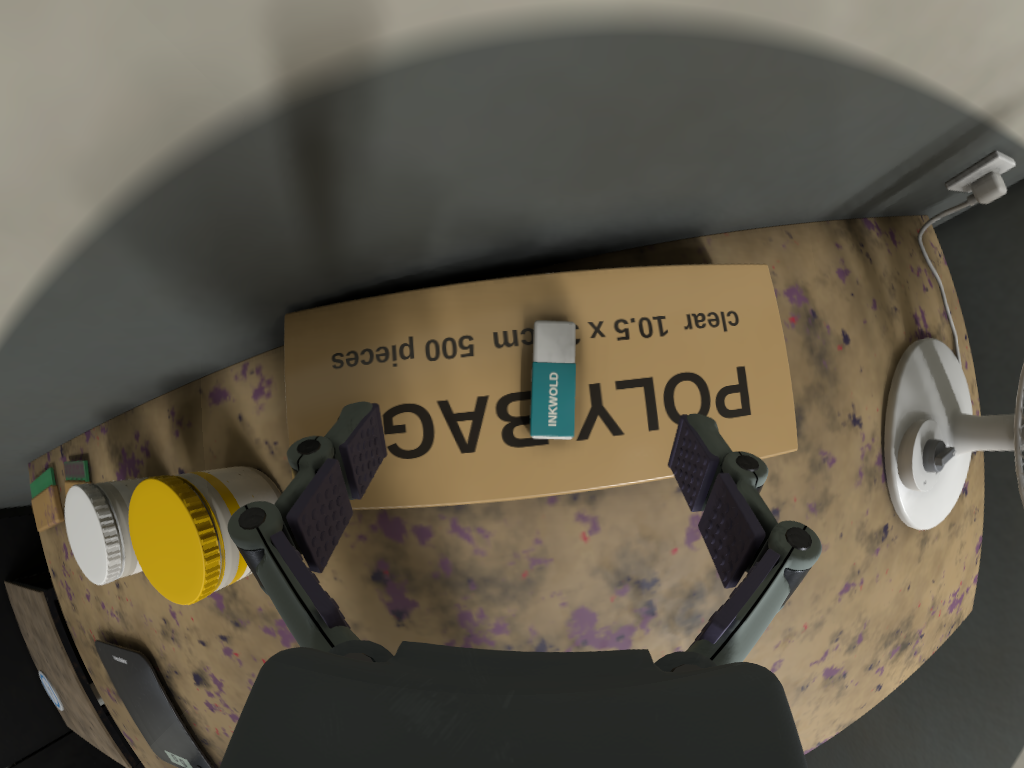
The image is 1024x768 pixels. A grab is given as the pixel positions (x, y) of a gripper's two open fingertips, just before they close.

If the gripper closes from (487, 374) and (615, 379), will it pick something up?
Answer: Yes

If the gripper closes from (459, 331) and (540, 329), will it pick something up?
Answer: No

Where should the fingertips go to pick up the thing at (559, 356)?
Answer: [[510, 378], [592, 381]]

